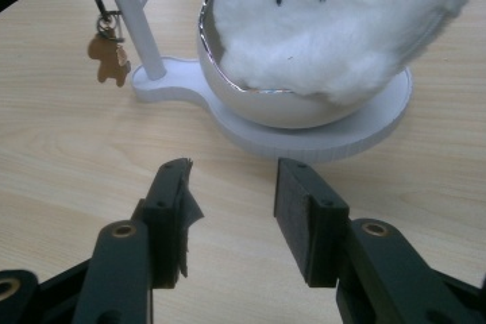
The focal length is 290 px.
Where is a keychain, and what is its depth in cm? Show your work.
Pixel: (105, 50)
Endpoints: (88, 47), (123, 41)
Span in the image = √((123 − 88)² + (47 − 41)²) = 36 px
Actual span ≈ 3.2 cm
Distance = focal length × actual span / span in the image = 290 × 3.2 / 36 = 25.8 cm
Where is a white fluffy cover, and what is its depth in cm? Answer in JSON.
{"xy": [328, 47], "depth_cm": 14.0}
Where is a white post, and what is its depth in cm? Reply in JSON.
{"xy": [150, 56], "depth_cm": 27.9}
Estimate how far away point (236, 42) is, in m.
0.19
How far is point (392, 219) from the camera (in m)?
0.18
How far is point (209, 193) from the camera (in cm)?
21.7
